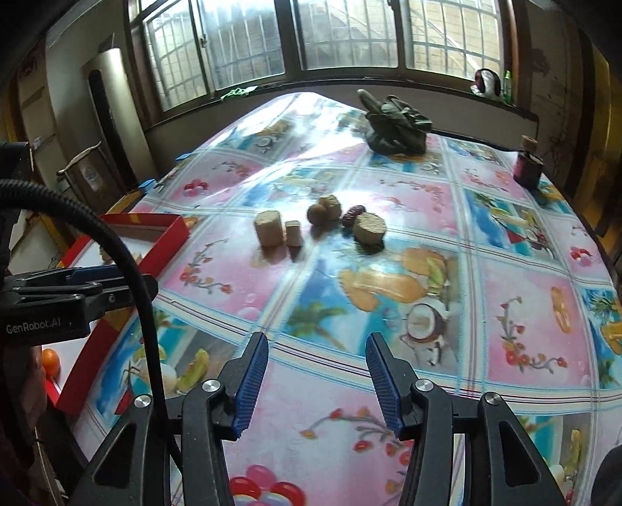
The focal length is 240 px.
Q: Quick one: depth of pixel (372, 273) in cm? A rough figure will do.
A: Close to 20 cm.
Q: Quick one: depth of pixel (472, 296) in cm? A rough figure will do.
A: Close to 17 cm.
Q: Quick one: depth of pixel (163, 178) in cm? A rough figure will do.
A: Close to 40 cm.
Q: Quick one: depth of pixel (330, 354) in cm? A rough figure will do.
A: Close to 15 cm.
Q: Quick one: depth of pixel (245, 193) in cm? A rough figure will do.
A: Close to 34 cm.
